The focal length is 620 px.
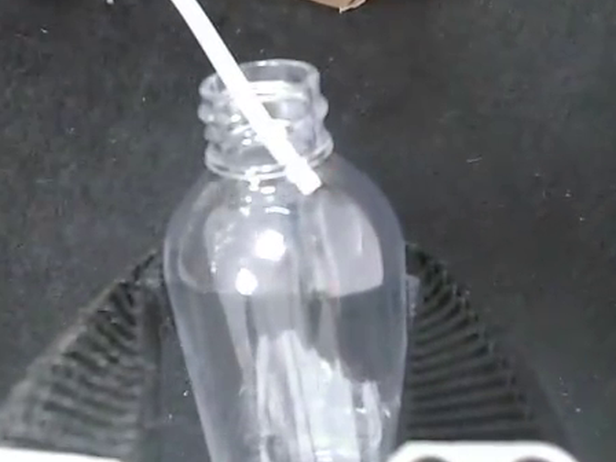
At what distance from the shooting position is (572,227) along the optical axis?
0.187m

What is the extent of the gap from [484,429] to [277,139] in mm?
57

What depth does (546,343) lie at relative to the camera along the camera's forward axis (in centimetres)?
19.5

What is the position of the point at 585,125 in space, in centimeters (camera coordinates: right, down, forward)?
(7.9, -3.0, 18.1)

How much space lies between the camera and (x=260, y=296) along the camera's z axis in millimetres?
112

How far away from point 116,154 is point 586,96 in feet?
0.444

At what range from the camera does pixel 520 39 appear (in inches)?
6.88

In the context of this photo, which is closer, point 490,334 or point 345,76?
point 490,334

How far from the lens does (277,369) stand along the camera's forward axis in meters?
0.115

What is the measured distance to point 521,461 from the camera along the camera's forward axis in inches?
3.16

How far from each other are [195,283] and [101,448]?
0.035 metres

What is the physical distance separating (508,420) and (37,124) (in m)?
0.146

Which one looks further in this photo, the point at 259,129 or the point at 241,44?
the point at 241,44

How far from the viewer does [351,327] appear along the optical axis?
114 millimetres

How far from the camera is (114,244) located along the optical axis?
0.183 meters

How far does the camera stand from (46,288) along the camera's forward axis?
0.607 feet

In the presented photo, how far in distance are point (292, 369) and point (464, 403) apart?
0.034 metres

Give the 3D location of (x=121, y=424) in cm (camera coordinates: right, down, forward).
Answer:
(-2.7, 2.8, 9.4)

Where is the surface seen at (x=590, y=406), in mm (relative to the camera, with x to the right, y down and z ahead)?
(86, 53, 199)

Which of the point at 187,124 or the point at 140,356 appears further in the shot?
the point at 187,124
